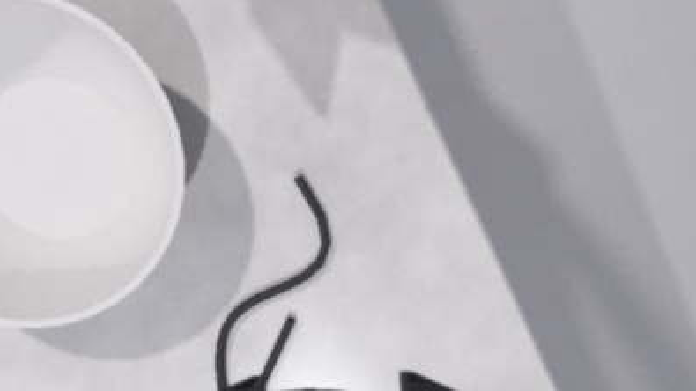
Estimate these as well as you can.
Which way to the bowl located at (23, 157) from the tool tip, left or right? Left
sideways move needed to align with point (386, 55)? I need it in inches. Right by 0.8 in
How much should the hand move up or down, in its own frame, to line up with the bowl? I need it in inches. Up by 2.3 in
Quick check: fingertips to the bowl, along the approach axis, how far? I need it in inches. 3.9 in
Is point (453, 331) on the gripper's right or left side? Right
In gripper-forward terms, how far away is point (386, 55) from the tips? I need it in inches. 4.0 in
